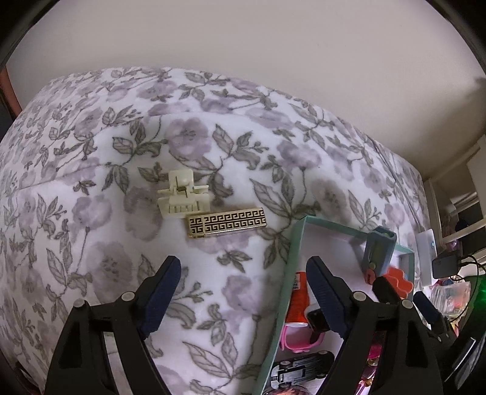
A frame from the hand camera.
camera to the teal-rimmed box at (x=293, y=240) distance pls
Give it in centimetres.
~19.4 centimetres
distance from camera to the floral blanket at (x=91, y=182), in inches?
~7.2 inches
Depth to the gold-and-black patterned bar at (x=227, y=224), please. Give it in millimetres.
~185 millimetres
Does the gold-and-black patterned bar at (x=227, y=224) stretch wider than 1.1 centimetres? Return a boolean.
true
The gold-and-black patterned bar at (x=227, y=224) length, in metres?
~0.081 metres
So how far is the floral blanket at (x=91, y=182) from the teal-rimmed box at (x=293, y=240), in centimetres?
~26.1 centimetres
